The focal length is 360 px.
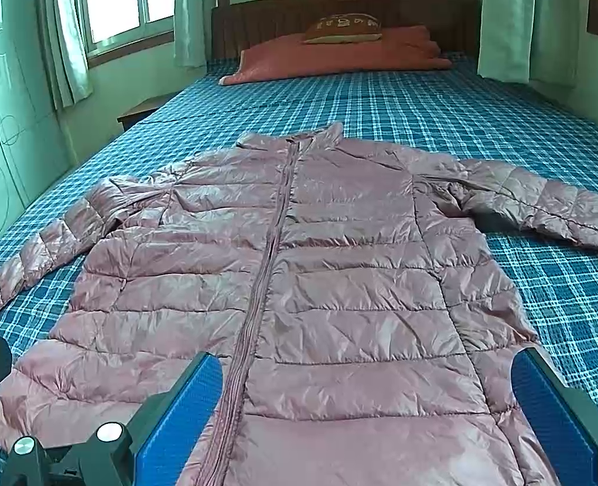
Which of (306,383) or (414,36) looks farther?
(414,36)

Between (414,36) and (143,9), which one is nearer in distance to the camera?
(414,36)

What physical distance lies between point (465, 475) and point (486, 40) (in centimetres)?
106.4

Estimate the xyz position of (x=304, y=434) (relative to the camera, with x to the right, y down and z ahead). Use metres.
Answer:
(-0.001, 0.120, 0.206)

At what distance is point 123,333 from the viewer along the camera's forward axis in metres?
0.309

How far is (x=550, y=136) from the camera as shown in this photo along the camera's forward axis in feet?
2.067

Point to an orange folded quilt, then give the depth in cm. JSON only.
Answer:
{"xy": [339, 54], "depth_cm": 138.6}

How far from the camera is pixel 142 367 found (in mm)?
268

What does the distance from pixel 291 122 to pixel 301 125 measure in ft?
0.149

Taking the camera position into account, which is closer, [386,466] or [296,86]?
[386,466]

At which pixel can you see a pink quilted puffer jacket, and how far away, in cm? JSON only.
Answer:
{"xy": [316, 308], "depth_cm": 30.4}

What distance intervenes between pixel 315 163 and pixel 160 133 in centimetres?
65.0

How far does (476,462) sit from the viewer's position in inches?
6.36

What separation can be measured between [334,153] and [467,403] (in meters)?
0.463

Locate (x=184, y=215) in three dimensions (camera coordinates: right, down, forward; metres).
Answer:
(-0.159, -0.037, 0.476)

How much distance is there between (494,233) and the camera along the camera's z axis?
372 millimetres

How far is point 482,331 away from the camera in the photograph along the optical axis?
25.5cm

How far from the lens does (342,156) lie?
0.573 meters

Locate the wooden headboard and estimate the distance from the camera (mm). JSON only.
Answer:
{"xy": [345, 4], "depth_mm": 1586}

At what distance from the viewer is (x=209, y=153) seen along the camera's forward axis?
646 millimetres
